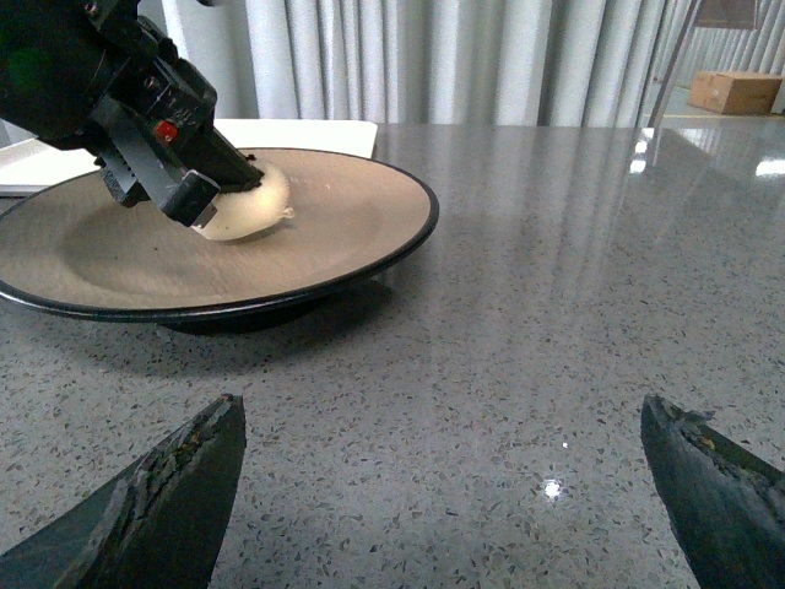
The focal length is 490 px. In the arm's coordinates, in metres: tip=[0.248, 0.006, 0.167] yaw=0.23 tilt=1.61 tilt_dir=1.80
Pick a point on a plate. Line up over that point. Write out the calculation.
Plate: pixel (357, 198)
Going straight down, the gripper lands: below the picture
Gap right in the picture: about -0.033 m
Gap up in the picture: about 0.232 m
Picture right, in the arm's axes = (cos(yaw), sin(yaw)) = (cos(0.23), sin(0.23)) = (0.974, 0.228)
Picture up, in the arm's axes = (-sin(yaw), cos(yaw)) = (-0.228, 0.974)
Move = gap right * picture right + gap up * picture up = -0.033 * (0.974, 0.228) + 0.232 * (-0.228, 0.974) = (-0.085, 0.218) m
Target = tip + move = (0.248, 0.006) + (-0.085, 0.218) = (0.163, 0.224) m
Distance to move = sqrt((-0.085)^2 + 0.218^2) = 0.234 m
Lined up already (within 0.02 m)? 0.234 >= 0.02, so no
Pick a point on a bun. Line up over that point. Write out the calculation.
Bun: pixel (252, 209)
Going straight down, the gripper lands: below the picture
Gap right in the picture: about -0.089 m
Gap up in the picture: about 0.188 m
Picture right, in the arm's axes = (cos(yaw), sin(yaw)) = (cos(0.23), sin(0.23)) = (0.974, 0.228)
Picture up, in the arm's axes = (-sin(yaw), cos(yaw)) = (-0.228, 0.974)
Move = gap right * picture right + gap up * picture up = -0.089 * (0.974, 0.228) + 0.188 * (-0.228, 0.974) = (-0.130, 0.163) m
Target = tip + move = (0.248, 0.006) + (-0.130, 0.163) = (0.118, 0.169) m
Distance to move = sqrt((-0.130)^2 + 0.163^2) = 0.208 m
Lined up already (within 0.02 m)? 0.208 >= 0.02, so no
